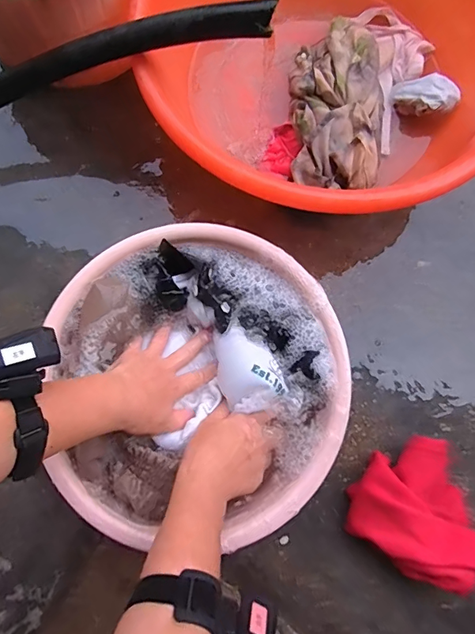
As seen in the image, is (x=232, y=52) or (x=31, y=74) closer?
(x=31, y=74)

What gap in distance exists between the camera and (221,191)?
0.66 m

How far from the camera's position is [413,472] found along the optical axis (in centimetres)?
56.9

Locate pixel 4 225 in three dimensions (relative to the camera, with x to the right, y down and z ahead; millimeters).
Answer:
(-351, -139, 628)

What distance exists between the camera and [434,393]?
629 millimetres

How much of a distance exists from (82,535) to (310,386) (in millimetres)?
348

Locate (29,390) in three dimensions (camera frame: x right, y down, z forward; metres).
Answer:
(-0.159, 0.054, 0.331)

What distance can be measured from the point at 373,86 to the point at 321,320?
378 millimetres

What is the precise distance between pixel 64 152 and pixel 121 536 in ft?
1.86

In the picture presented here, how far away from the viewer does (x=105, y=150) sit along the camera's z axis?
0.69m

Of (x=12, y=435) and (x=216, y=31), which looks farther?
(x=216, y=31)

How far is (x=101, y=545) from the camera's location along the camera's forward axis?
57.2 centimetres

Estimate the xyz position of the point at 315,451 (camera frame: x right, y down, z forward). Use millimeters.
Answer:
(83, 142, 488)

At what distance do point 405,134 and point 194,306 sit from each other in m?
0.47

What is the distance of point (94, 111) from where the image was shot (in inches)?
26.39

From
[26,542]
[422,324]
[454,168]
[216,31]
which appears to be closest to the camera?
[216,31]

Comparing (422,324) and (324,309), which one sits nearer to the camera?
(324,309)

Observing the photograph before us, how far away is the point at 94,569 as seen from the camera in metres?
0.57

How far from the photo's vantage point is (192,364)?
0.55 meters

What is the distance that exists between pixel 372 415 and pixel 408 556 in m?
0.16

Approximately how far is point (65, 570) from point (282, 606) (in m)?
0.27

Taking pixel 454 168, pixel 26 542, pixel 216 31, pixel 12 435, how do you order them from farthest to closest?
pixel 26 542, pixel 454 168, pixel 216 31, pixel 12 435

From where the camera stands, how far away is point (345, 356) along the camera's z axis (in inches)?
19.49
